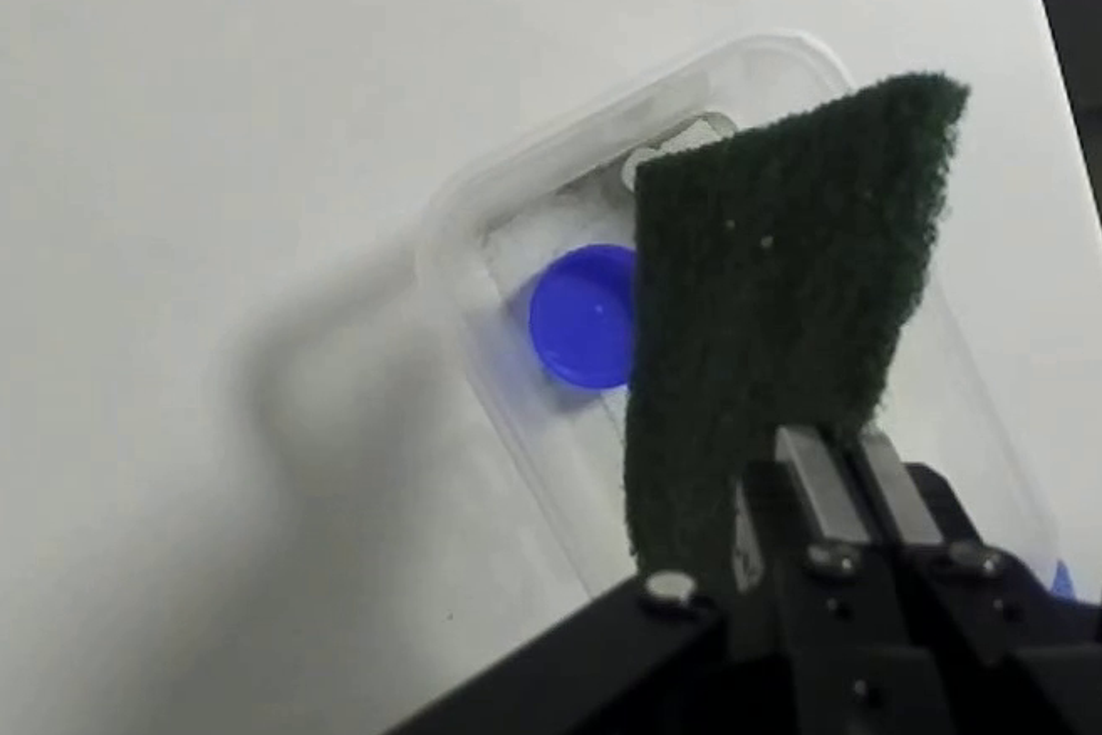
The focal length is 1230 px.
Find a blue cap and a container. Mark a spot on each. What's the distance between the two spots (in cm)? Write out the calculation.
Blue cap: at (586, 286), depth ≈ 32.4 cm
Container: at (540, 202), depth ≈ 32.8 cm
Difference in the image plane ≈ 2.6 cm
Depth difference = 32.8 - 32.4 = 0.4 cm
Straight-line distance = √(difference in the image plane² + depth difference²) = √(2.6² + 0.4²) = 2.6 cm
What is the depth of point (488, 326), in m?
0.33
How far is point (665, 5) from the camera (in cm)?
32.7
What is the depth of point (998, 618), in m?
0.12
